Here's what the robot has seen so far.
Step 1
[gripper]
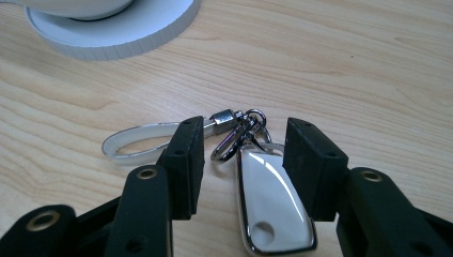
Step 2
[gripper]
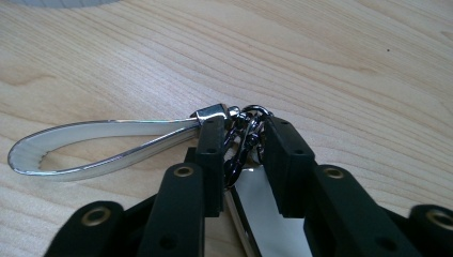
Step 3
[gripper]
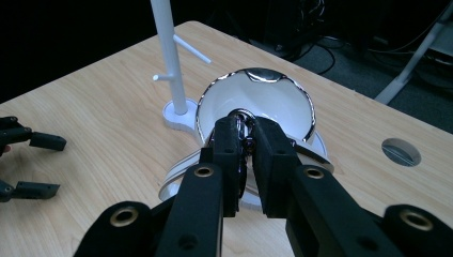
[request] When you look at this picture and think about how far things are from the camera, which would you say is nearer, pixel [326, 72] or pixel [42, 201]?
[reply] pixel [42, 201]
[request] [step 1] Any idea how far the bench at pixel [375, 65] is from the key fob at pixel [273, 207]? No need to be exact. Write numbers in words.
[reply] six inches
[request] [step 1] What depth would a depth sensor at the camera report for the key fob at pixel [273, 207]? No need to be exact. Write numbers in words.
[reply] five inches
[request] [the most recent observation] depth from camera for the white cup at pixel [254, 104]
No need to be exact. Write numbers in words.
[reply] twelve inches
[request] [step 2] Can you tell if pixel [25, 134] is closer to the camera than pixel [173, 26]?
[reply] yes
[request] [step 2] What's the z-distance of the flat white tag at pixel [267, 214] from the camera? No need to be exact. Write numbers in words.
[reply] four inches
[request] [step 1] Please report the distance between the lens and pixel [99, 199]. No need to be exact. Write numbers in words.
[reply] six inches
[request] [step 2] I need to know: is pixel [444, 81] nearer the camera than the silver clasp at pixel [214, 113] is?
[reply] no
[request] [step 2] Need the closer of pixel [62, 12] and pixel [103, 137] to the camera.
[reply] pixel [103, 137]
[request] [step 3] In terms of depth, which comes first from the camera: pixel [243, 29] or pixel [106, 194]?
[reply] pixel [106, 194]
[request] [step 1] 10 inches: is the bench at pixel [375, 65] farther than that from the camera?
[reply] no
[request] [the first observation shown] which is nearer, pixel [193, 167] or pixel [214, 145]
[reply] pixel [193, 167]
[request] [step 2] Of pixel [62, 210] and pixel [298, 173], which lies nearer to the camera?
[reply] pixel [298, 173]
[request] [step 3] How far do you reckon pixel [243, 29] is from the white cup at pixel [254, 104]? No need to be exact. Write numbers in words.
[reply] fifty-three inches
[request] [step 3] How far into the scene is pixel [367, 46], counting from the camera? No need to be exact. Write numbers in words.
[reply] fifty-three inches
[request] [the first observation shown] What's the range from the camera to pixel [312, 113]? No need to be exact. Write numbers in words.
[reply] seven inches
